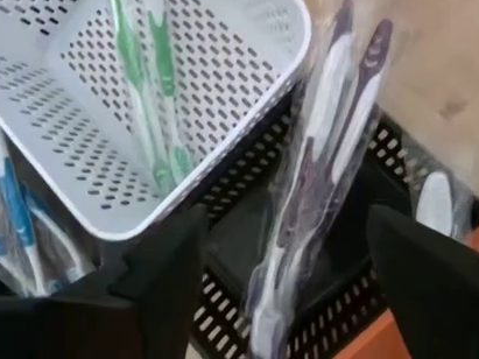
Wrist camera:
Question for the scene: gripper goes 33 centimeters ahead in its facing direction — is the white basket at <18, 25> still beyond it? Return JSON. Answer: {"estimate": false}
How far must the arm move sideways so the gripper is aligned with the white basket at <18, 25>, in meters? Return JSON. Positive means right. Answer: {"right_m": -0.173}
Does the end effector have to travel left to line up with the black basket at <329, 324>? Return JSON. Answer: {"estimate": false}
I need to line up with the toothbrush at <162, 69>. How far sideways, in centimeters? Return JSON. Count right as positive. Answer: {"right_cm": -7.1}
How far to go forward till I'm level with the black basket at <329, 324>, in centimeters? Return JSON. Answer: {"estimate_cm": 7.4}
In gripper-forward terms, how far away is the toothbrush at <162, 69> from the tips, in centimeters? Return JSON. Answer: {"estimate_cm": 16.6}
